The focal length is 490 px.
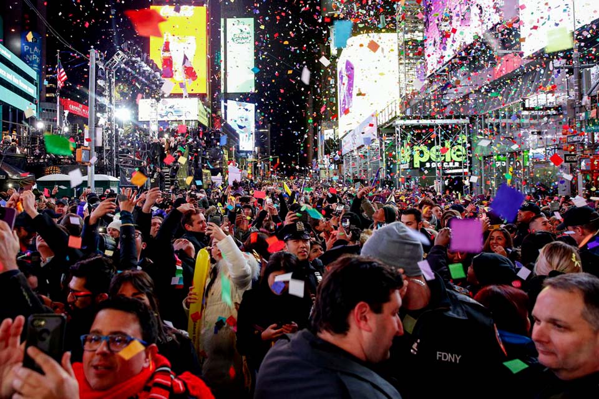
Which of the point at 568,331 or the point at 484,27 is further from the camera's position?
the point at 484,27

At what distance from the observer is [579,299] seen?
6.83 feet

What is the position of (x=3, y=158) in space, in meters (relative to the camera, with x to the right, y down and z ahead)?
(-15.72, -2.20, 25.97)

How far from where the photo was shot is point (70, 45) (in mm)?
53000

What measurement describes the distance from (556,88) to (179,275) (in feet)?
71.0

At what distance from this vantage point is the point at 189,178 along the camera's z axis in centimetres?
1391

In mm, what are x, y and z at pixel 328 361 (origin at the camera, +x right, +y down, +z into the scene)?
(105, 584, 1764)

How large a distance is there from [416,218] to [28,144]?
104 feet

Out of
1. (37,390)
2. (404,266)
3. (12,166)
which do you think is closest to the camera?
(37,390)

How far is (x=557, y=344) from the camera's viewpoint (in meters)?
2.04

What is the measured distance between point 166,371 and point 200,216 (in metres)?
3.64

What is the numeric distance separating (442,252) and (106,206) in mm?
2991

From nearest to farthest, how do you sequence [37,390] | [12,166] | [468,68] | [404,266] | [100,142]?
[37,390]
[404,266]
[100,142]
[12,166]
[468,68]

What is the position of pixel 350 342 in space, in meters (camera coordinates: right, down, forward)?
(0.19, 0.54, 1.85)

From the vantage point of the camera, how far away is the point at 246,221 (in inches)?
316

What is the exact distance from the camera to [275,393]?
1832 millimetres

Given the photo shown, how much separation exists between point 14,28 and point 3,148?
44.0m

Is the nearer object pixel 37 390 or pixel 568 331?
pixel 37 390

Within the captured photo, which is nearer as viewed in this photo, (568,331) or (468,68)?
(568,331)

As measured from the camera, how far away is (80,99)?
60.4 meters

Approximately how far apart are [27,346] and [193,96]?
78.1 meters

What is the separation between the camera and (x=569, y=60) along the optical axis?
2217cm

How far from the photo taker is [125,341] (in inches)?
84.7
